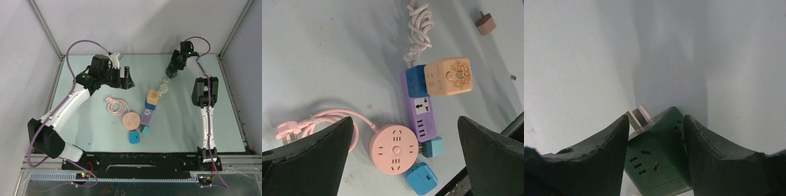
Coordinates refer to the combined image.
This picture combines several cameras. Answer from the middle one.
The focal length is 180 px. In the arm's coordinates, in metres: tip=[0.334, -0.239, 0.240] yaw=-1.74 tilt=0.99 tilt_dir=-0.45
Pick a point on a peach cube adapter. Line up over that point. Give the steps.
Peach cube adapter: at (449, 76)
Where the gripper would land: (361, 113)
Gap right in the picture ≈ 0.103 m
Gap up in the picture ≈ 0.058 m
Picture right, in the arm's axes = (cos(yaw), sin(yaw)) = (cos(-1.74), sin(-1.74)) = (-0.168, -0.986)
Picture up, in the arm's axes = (-sin(yaw), cos(yaw)) = (0.986, -0.168)
Move = gap right * picture right + gap up * picture up = 0.103 * (-0.168, -0.986) + 0.058 * (0.986, -0.168) = (0.040, -0.111) m
Goal = tip + move = (0.334, -0.239) + (0.040, -0.111) = (0.374, -0.350) m
Distance to move = sqrt(0.040^2 + (-0.111)^2) = 0.118 m
Lined up already (within 0.02 m)? 0.118 >= 0.02, so no
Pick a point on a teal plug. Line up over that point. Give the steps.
Teal plug: at (432, 147)
Where the gripper would land: (361, 113)
Gap right in the picture ≈ 0.152 m
Gap up in the picture ≈ -0.076 m
Picture right, in the arm's axes = (cos(yaw), sin(yaw)) = (cos(-1.74), sin(-1.74)) = (-0.168, -0.986)
Picture up, in the arm's axes = (-sin(yaw), cos(yaw)) = (0.986, -0.168)
Move = gap right * picture right + gap up * picture up = 0.152 * (-0.168, -0.986) + (-0.076) * (0.986, -0.168) = (-0.100, -0.137) m
Goal = tip + move = (0.334, -0.239) + (-0.100, -0.137) = (0.234, -0.376) m
Distance to move = sqrt((-0.100)^2 + (-0.137)^2) = 0.170 m
Lined up already (within 0.02 m)? 0.170 >= 0.02, so no
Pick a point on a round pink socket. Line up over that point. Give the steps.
Round pink socket: at (395, 149)
Where the gripper would land: (361, 113)
Gap right in the picture ≈ 0.064 m
Gap up in the picture ≈ -0.072 m
Picture right, in the arm's axes = (cos(yaw), sin(yaw)) = (cos(-1.74), sin(-1.74)) = (-0.168, -0.986)
Picture up, in the arm's axes = (-sin(yaw), cos(yaw)) = (0.986, -0.168)
Move = gap right * picture right + gap up * picture up = 0.064 * (-0.168, -0.986) + (-0.072) * (0.986, -0.168) = (-0.082, -0.051) m
Goal = tip + move = (0.334, -0.239) + (-0.082, -0.051) = (0.252, -0.290) m
Distance to move = sqrt((-0.082)^2 + (-0.051)^2) = 0.097 m
Lined up already (within 0.02 m)? 0.097 >= 0.02, so no
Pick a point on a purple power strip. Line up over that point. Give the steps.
Purple power strip: at (421, 115)
Where the gripper would land: (361, 113)
Gap right in the picture ≈ 0.122 m
Gap up in the picture ≈ -0.003 m
Picture right, in the arm's axes = (cos(yaw), sin(yaw)) = (cos(-1.74), sin(-1.74)) = (-0.168, -0.986)
Picture up, in the arm's axes = (-sin(yaw), cos(yaw)) = (0.986, -0.168)
Move = gap right * picture right + gap up * picture up = 0.122 * (-0.168, -0.986) + (-0.003) * (0.986, -0.168) = (-0.023, -0.120) m
Goal = tip + move = (0.334, -0.239) + (-0.023, -0.120) = (0.311, -0.359) m
Distance to move = sqrt((-0.023)^2 + (-0.120)^2) = 0.122 m
Lined up already (within 0.02 m)? 0.122 >= 0.02, so no
